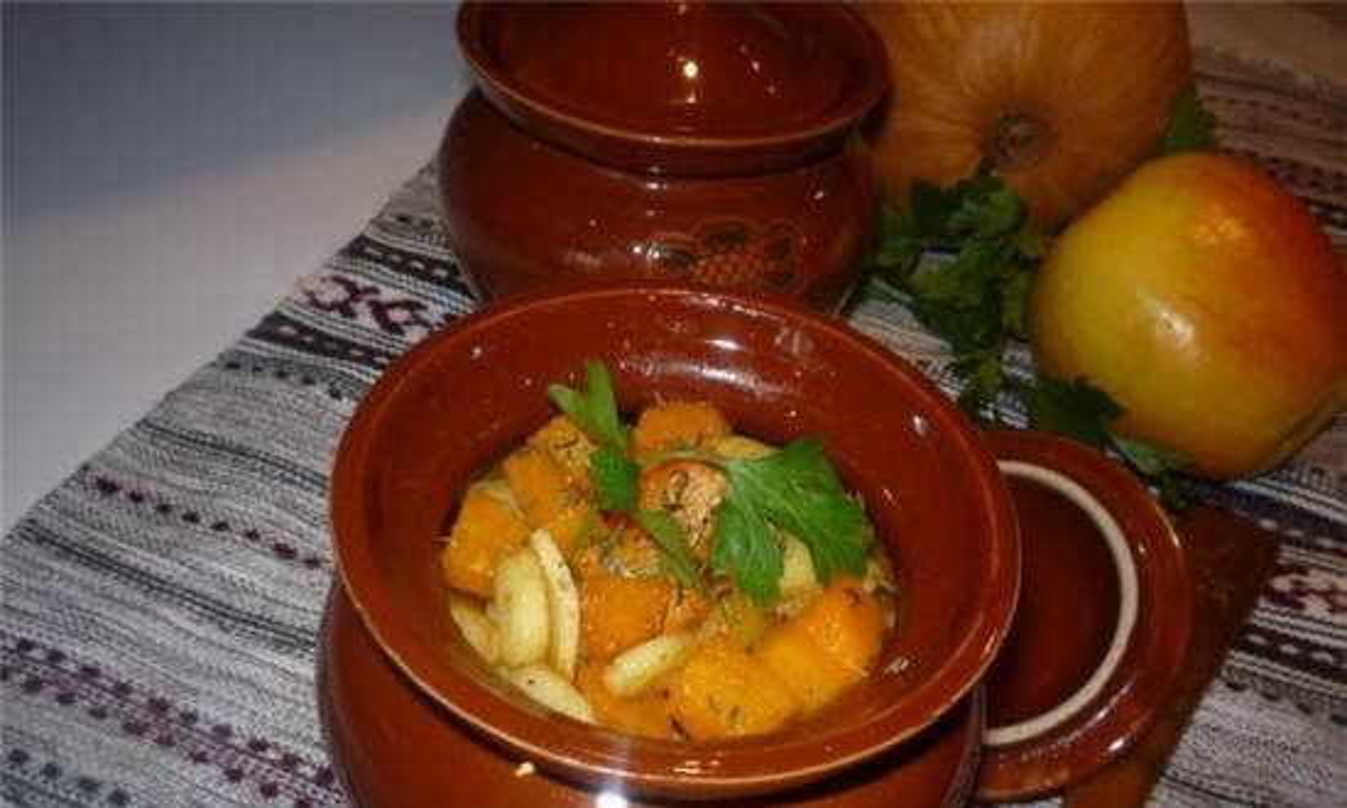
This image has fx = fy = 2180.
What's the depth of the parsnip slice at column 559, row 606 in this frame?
39.4 centimetres.

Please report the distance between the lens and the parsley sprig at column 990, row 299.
57.9 centimetres.

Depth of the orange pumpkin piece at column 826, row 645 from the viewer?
39.2 centimetres.

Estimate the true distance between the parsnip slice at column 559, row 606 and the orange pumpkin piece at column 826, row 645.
4.9 centimetres.

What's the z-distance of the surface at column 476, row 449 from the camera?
41.7 centimetres.

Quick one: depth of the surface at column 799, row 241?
52.2 centimetres.

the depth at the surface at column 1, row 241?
58.9 centimetres.

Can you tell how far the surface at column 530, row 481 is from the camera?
41.6 centimetres.

